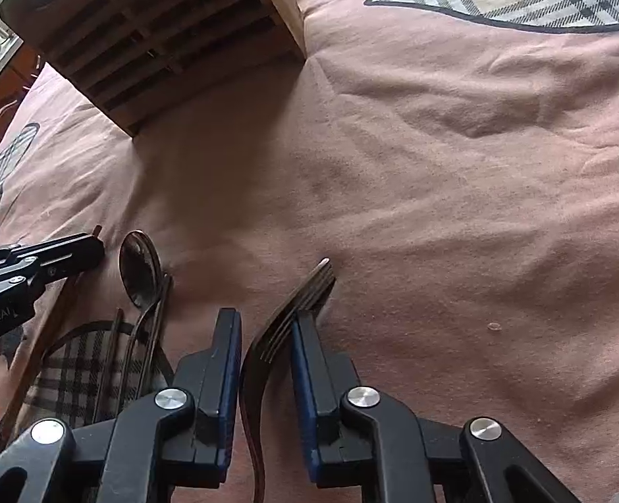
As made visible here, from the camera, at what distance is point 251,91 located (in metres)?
0.22

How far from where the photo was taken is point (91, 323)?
18.6 cm

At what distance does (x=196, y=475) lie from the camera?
7.0 cm

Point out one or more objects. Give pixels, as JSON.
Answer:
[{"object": "metal fork", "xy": [284, 323]}]

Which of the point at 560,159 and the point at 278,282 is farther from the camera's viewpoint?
the point at 278,282

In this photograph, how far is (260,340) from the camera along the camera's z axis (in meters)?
0.13

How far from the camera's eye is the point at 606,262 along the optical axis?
9.4 centimetres

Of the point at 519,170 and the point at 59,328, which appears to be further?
the point at 59,328

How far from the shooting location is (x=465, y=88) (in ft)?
0.50

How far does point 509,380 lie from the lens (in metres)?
0.10

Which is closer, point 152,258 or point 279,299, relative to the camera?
point 279,299

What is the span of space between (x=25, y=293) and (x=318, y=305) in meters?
0.12

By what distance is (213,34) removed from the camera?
201mm

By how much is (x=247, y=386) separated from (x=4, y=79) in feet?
4.76

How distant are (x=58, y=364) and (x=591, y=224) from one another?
245 millimetres

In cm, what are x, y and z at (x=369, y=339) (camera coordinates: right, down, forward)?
(1.9, 2.8, 12.5)

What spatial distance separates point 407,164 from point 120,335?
148 mm

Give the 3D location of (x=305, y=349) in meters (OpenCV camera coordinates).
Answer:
(-0.001, 0.025, 0.104)
